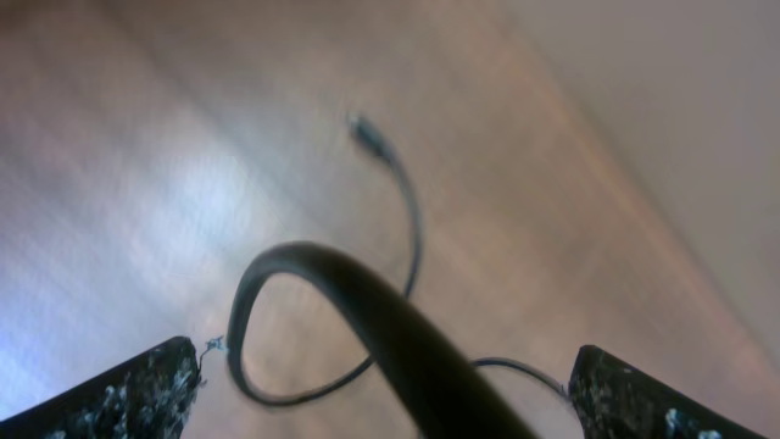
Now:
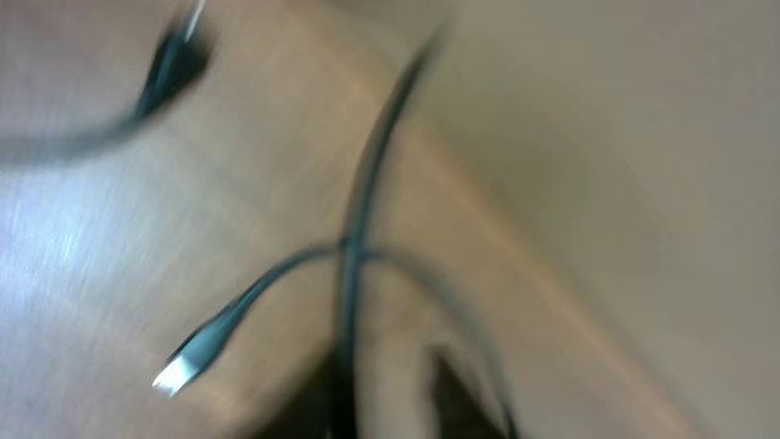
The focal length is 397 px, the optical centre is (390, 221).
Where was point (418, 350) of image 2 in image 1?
[563, 253]
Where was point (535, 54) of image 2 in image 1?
[667, 74]
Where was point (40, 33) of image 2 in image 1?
[393, 56]
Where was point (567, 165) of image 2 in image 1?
[681, 146]
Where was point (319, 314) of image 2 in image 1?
[510, 219]
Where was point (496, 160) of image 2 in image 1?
[628, 141]
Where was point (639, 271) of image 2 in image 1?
[730, 227]
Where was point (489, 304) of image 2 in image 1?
[611, 236]
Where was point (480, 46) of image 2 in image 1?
[630, 67]
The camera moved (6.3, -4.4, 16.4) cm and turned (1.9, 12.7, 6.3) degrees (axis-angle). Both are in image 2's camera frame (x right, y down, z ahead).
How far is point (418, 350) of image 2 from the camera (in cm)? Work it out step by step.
In image 1: (563, 253)
Lens distortion: small
Corrected for the turn = (563, 253) rotated by (-1.9, -12.7, -6.3) degrees = (469, 250)
Shift in y = 250 - 350 = -100 px
Pixels from centre = 250 - 221 = 29 px
Depth = (focal length × move down - pixels from centre × move ahead) / shift = (397 × (-4.4) - 29 × 16.4) / (-100) = (-1746.8 - 475.6) / (-100) = -2222.4 / (-100) = 22.2 cm
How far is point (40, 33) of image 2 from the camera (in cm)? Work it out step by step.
In image 1: (393, 56)
Lens distortion: small
Corrected for the turn = (393, 56) rotated by (-1.9, -12.7, -6.3) degrees = (286, 72)
Shift in x = 286 - 40 = 246 px
Pixels from centre = 286 - 390 = -104 px
Depth = (focal length × move right - pixels from centre × move ahead) / shift = (397 × 6.3 - (-104) × 16.4) / 246 = (2501.1 - (-1705.6)) / 246 = 4206.7 / 246 = 17.1 cm
